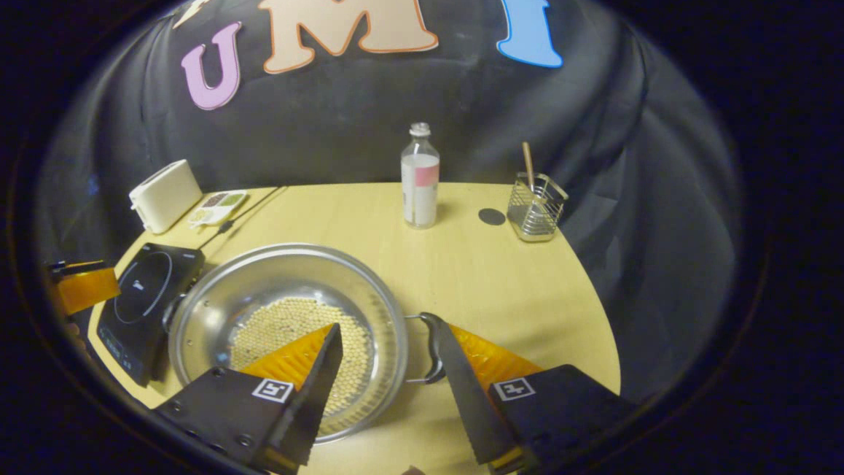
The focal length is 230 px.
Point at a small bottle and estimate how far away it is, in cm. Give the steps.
Location: (417, 157)
Edges: (401, 175), (438, 175)
Span in the image = 438 − 401 = 37 px
True span ≈ 5.8 cm
Depth = focal length × true span / span in the image = 230 × 5.8 / 37 = 36.1 cm
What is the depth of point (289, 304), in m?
0.297
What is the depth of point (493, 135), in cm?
44.1
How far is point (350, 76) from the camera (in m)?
0.374
